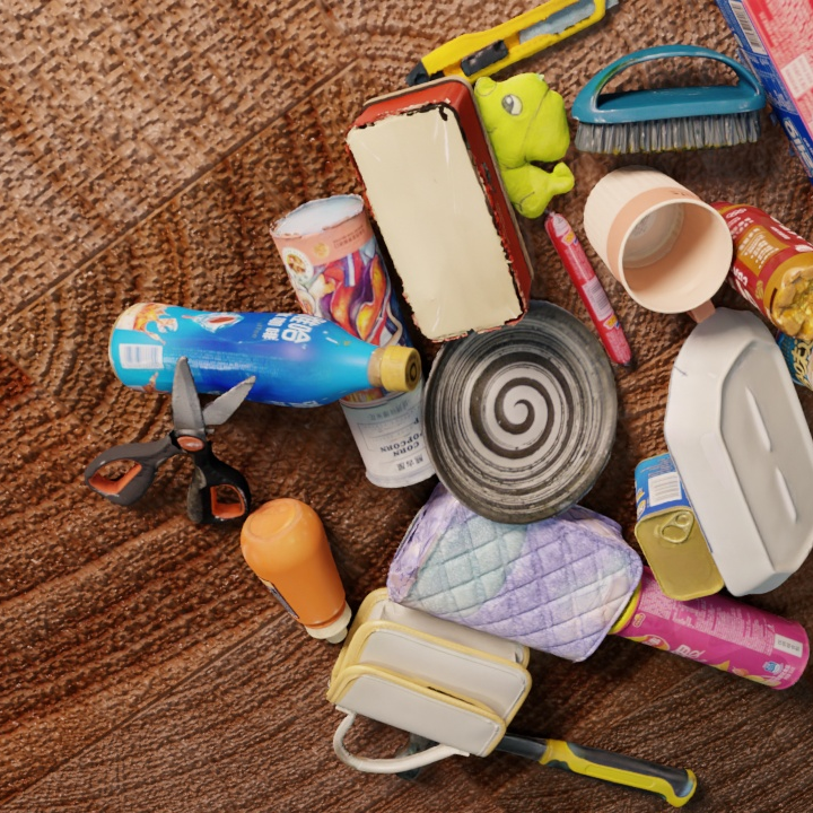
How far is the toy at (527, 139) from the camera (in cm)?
74.5
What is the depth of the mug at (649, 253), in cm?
76.6
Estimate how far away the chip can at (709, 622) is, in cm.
97.2
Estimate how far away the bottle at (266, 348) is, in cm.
71.4
